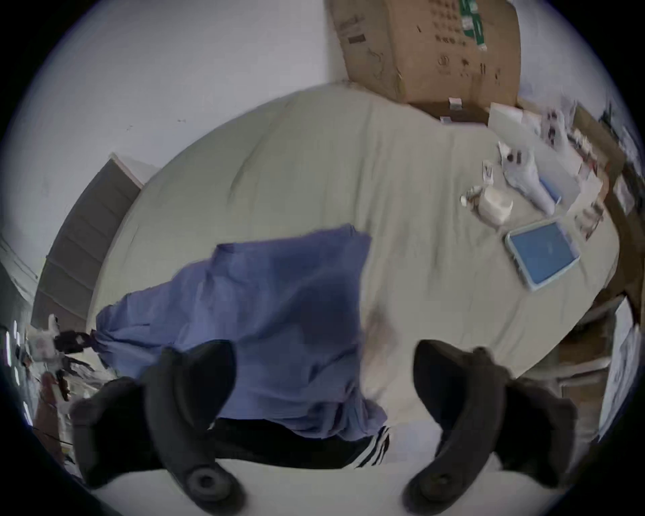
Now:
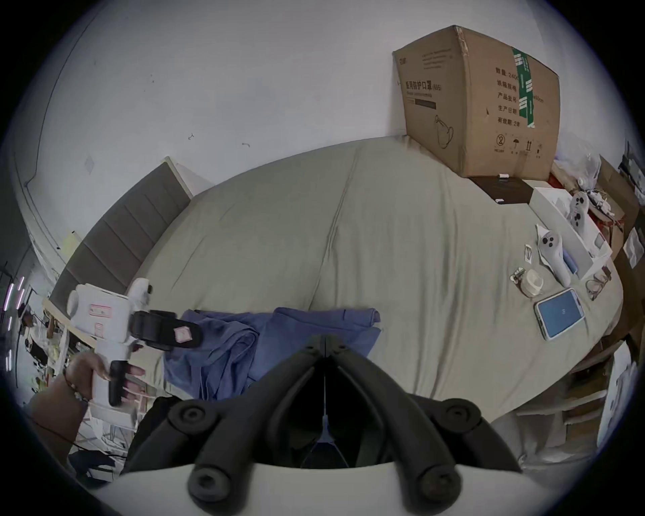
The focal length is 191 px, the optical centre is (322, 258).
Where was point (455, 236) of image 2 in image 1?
[377, 154]
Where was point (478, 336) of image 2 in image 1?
[408, 275]
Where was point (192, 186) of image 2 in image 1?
[141, 176]
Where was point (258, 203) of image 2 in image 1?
[186, 173]
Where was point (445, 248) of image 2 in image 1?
[361, 167]
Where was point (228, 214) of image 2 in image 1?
[163, 191]
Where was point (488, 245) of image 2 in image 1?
[425, 159]
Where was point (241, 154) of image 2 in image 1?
[179, 131]
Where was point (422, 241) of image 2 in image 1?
[332, 164]
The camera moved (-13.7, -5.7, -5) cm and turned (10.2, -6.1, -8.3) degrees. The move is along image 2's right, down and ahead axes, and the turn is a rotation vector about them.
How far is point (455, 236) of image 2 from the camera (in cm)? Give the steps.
Same point in image 1: (377, 154)
Lens distortion: too large to triangulate
Depth: about 33.4 cm
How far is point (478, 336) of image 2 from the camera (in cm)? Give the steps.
Same point in image 1: (408, 275)
Lens distortion: too large to triangulate
Depth: about 20.6 cm
